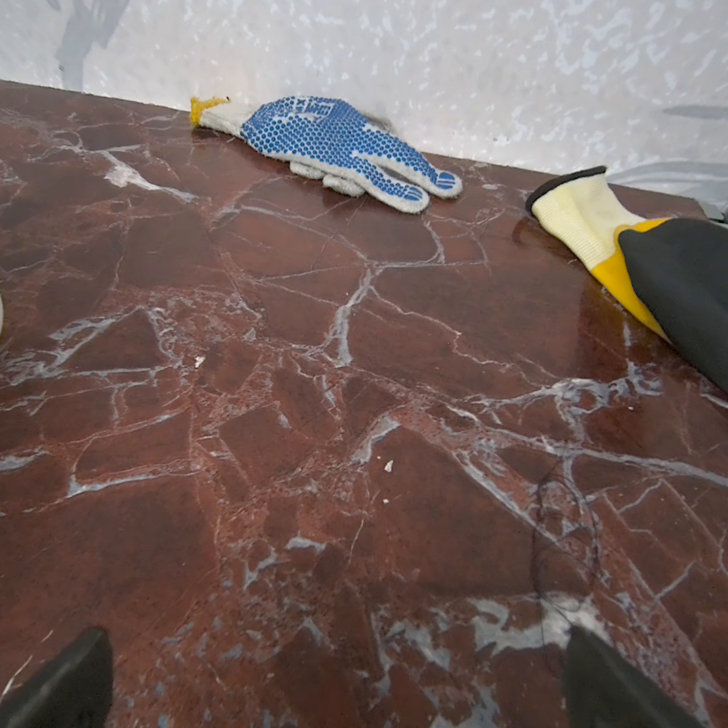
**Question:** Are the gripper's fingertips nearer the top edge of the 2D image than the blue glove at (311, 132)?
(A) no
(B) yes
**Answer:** (A)

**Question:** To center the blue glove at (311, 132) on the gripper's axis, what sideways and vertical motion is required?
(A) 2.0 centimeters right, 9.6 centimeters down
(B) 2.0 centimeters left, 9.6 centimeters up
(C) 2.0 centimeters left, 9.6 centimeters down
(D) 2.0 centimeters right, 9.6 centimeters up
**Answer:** (B)

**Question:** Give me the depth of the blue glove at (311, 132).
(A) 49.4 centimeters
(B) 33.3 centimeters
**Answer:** (B)

